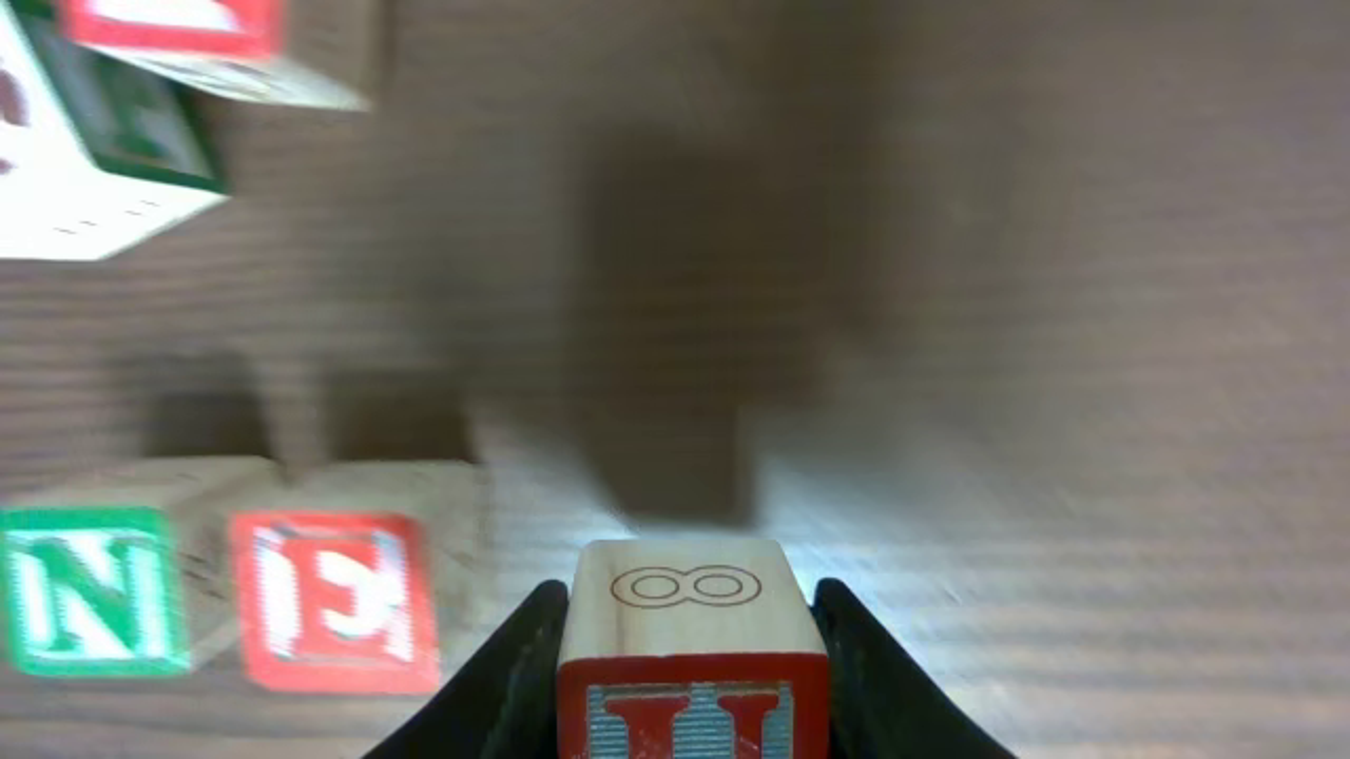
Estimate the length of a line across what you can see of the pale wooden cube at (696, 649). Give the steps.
Real span ≈ 2.9 cm
Edge pixels: (562, 649), (823, 649)
Span in pixels = 823 − 562 = 261 px
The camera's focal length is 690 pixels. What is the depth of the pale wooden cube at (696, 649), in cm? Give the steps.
Depth = focal length × real span / span in pixels = 690 × 2.9 / 261 = 7.7 cm
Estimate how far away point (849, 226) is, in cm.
12.5
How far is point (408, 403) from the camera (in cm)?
13.4
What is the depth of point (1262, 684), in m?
0.134
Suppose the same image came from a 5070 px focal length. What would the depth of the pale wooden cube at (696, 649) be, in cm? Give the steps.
Depth = focal length × real span / span in pixels = 5070 × 2.9 / 261 = 56.3 cm
